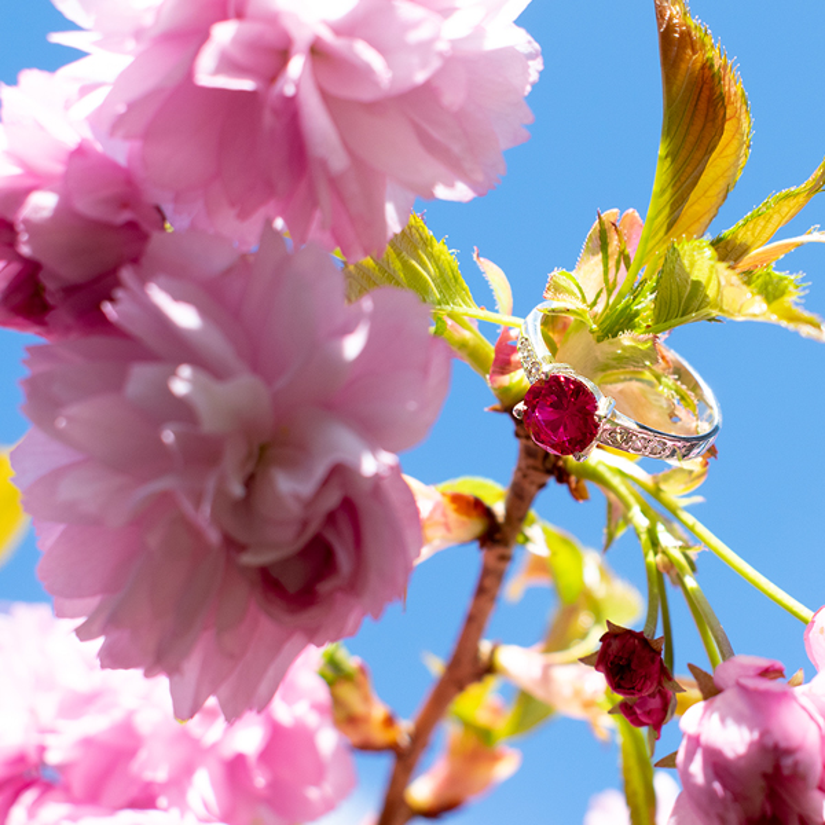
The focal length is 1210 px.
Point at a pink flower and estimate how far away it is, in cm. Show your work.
Position in the image: (227, 462)
Edges: (145, 668), (314, 252)
Size in the image = √((314 - 145)² + (668 - 252)²) = 449 px
Physical size ≈ 3.7 cm
Distance = focal length · physical size / size in the image = 1210 · 3.7 / 449 = 10.0 cm
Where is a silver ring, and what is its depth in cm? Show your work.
Position in the image: (593, 411)
Edges: (524, 373), (711, 442)
Size in the image = √((711 - 524)² + (442 - 373)²) = 199 px
Physical size ≈ 2.0 cm
Distance = focal length · physical size / size in the image = 1210 · 2.0 / 199 = 12.2 cm
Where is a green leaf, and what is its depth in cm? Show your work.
Position in the image: (413, 270)
Edges: (344, 267), (464, 279)
Size in the image = √((464 - 344)² + (279 - 267)²) = 121 px
Physical size ≈ 1.3 cm
Distance = focal length · physical size / size in the image = 1210 · 1.3 / 121 = 13.0 cm
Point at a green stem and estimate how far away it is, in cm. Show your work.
Position in the image: (673, 553)
Edges: (598, 462), (730, 655)
Size in the image = √((730 - 598)² + (655 - 462)²) = 234 px
Physical size ≈ 2.5 cm
Distance = focal length · physical size / size in the image = 1210 · 2.5 / 234 = 12.9 cm
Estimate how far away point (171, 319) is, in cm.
9.7
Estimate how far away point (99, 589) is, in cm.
10.6
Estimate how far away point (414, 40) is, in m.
0.102
